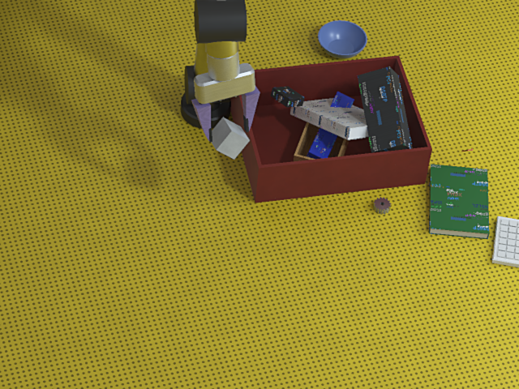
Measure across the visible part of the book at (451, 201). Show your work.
True span ≈ 13.4 cm
Endpoints: (429, 201), (487, 201)
Apparent span = 487 − 429 = 58 px
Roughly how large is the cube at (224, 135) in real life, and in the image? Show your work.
True span ≈ 7.4 cm
Endpoints: (214, 127), (241, 149)
Apparent span = √((241 − 214)² + (149 − 127)²) = 35 px
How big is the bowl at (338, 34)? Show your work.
True span ≈ 10.5 cm
Endpoints: (327, 24), (357, 53)
Apparent span = √((357 − 327)² + (53 − 24)²) = 42 px
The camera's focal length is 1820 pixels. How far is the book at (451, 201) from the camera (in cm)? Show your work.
Depth = focal length × true span ÷ apparent span = 1820 × 13.4 ÷ 58 = 420.5 cm
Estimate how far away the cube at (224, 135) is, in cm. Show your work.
Depth = focal length × true span ÷ apparent span = 1820 × 7.4 ÷ 35 = 384.8 cm
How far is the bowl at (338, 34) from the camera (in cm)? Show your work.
Depth = focal length × true span ÷ apparent span = 1820 × 10.5 ÷ 42 = 455.0 cm
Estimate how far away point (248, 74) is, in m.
3.769
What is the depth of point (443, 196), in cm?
414.5
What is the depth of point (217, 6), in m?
3.652
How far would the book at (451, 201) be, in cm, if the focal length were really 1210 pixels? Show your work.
Depth = focal length × true span ÷ apparent span = 1210 × 13.4 ÷ 58 = 279.6 cm
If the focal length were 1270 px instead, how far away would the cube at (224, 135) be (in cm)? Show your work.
Depth = focal length × true span ÷ apparent span = 1270 × 7.4 ÷ 35 = 268.5 cm
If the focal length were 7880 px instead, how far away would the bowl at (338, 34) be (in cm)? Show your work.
Depth = focal length × true span ÷ apparent span = 7880 × 10.5 ÷ 42 = 1970.0 cm
